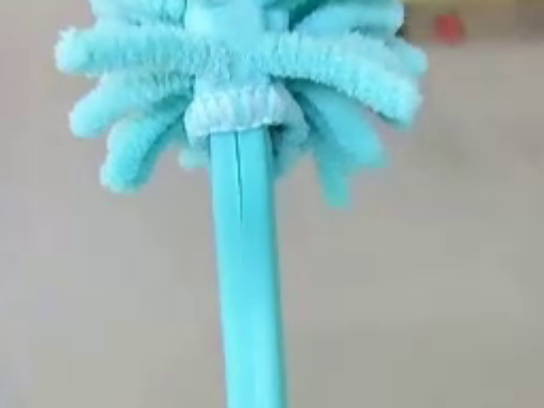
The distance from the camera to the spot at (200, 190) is 60.9 centimeters.
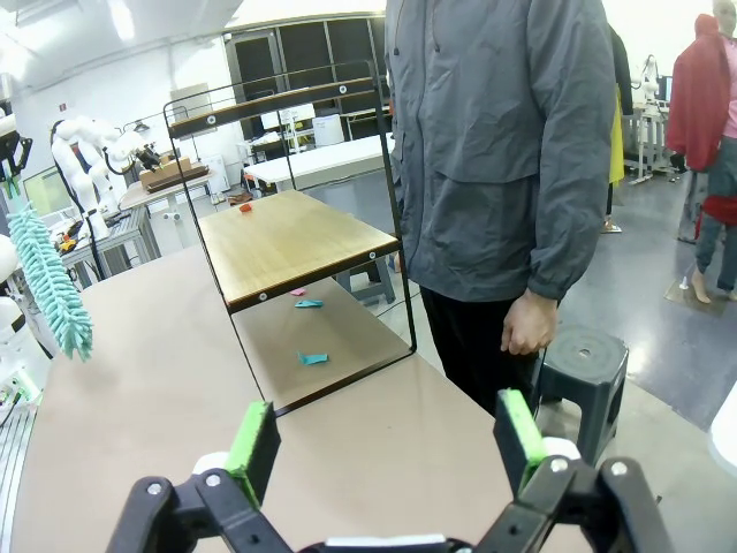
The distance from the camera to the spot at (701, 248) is 148.1 centimeters.
